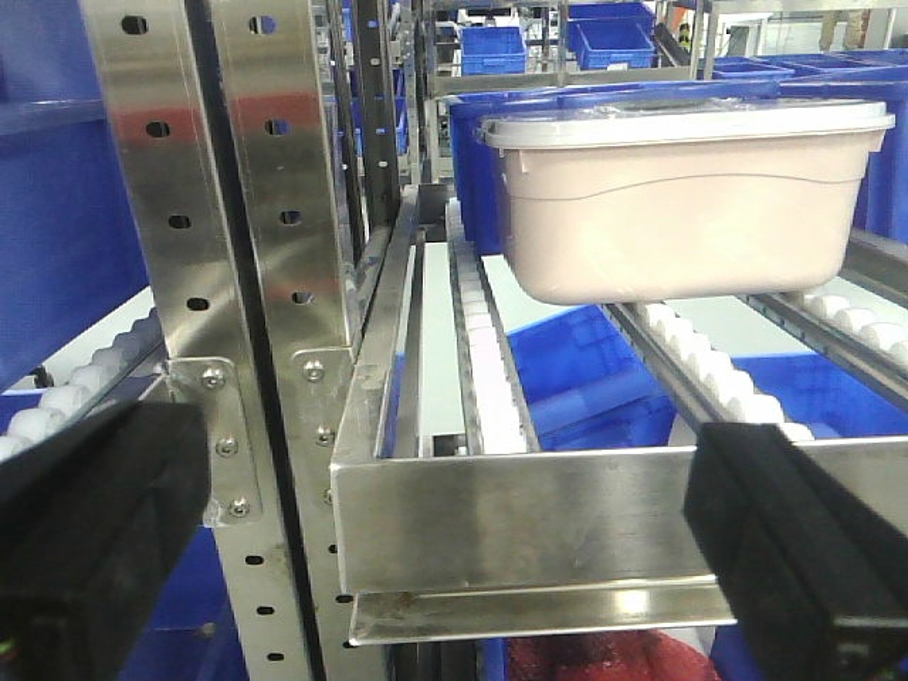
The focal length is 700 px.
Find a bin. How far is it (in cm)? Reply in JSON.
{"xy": [681, 199], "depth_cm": 54.1}
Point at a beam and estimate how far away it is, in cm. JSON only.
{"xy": [569, 518], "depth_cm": 32.2}
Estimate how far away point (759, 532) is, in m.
0.09
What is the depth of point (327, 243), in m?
0.39
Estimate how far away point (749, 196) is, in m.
0.55
